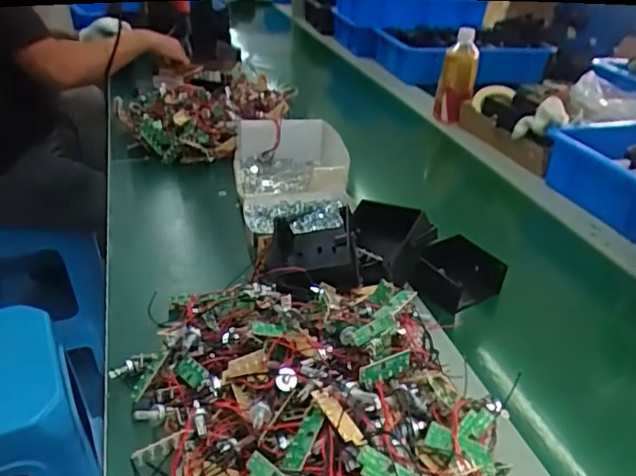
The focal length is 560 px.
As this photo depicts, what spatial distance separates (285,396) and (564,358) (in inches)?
21.31

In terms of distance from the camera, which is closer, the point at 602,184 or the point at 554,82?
the point at 602,184

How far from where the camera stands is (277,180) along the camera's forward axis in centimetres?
87.5

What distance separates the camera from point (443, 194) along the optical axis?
120.6 cm

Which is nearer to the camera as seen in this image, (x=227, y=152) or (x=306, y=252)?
(x=306, y=252)

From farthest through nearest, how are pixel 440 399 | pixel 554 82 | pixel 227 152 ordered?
1. pixel 554 82
2. pixel 227 152
3. pixel 440 399

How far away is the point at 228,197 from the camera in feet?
2.762

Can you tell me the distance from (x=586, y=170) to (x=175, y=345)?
0.664 metres

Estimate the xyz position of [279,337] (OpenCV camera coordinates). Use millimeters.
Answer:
(-32, 83, 464)

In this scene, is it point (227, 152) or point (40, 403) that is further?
point (227, 152)

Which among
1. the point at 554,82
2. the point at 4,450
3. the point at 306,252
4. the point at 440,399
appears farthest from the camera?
the point at 554,82

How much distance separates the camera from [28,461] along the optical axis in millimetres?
811

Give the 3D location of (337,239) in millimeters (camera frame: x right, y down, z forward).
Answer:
(21, 2, 593)

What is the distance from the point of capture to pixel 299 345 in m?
0.460

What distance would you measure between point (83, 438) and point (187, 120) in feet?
1.745

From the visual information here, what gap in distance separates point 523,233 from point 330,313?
0.632 m

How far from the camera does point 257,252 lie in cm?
65.9

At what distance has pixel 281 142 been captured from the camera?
2.987ft

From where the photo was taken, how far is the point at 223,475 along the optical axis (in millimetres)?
399

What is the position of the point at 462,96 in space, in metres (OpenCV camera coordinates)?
(0.297, -0.290, 1.144)

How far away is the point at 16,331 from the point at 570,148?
937 millimetres

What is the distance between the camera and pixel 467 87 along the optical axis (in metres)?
1.137

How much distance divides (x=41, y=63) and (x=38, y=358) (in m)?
0.526
